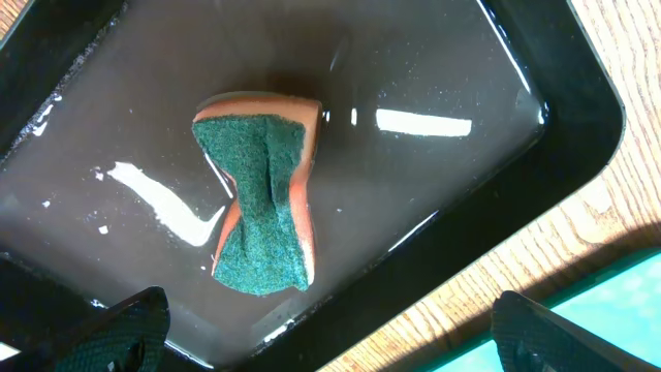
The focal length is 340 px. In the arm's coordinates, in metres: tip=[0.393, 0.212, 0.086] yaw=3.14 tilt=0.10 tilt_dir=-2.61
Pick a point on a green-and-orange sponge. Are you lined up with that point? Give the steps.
Green-and-orange sponge: at (258, 202)
Going straight down, the gripper lands at: (316, 185)
Offset right in the image: about -0.026 m
Offset up in the image: about 0.006 m, ignoring height (the point only appears below the landing spot because of the viewpoint)
Image right, in the arm's axes = (cos(yaw), sin(yaw)) = (cos(3.14), sin(3.14)) = (-1.000, 0.002)
Image up, in the arm's axes = (-sin(yaw), cos(yaw)) = (-0.002, -1.000)
Move = offset right * image right + offset up * image up = -0.026 * (-1.000, 0.002) + 0.006 * (-0.002, -1.000) = (0.026, -0.006) m
New position = tip + move = (0.393, 0.212) + (0.026, -0.006) = (0.419, 0.206) m
Distance to move = sqrt(0.026^2 + (-0.006)^2) = 0.027 m
Lined up (within 0.02 m)? 0.027 >= 0.02, so no
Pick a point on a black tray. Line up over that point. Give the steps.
Black tray: at (563, 114)
Going straight down, the gripper lands at: (316, 185)
Offset right in the image: about 0.114 m
Offset up in the image: about 0.039 m
Image right, in the arm's axes = (cos(yaw), sin(yaw)) = (cos(3.14), sin(3.14)) = (-1.000, 0.002)
Image up, in the arm's axes = (-sin(yaw), cos(yaw)) = (-0.002, -1.000)
Move = offset right * image right + offset up * image up = 0.114 * (-1.000, 0.002) + 0.039 * (-0.002, -1.000) = (-0.114, -0.039) m
New position = tip + move = (0.393, 0.212) + (-0.114, -0.039) = (0.279, 0.173) m
Distance to move = sqrt((-0.114)^2 + (-0.039)^2) = 0.120 m
Lined up before moving (within 0.02 m)? 0.120 >= 0.02, so no
